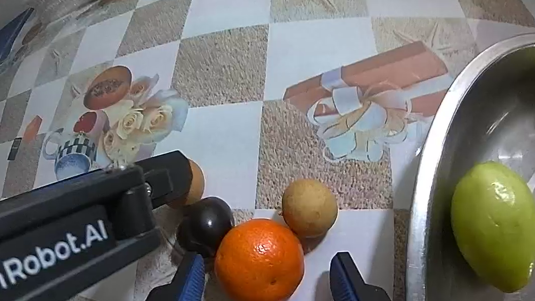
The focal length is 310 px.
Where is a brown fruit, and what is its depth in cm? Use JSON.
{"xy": [309, 208], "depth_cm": 11.9}
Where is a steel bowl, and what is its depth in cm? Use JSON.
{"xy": [432, 157], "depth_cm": 10.3}
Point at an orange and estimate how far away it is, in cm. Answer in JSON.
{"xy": [259, 263], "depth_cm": 11.0}
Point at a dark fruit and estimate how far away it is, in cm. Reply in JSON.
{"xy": [206, 225], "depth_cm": 12.9}
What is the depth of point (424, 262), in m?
0.093
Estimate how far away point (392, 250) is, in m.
0.126
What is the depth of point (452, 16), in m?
0.152
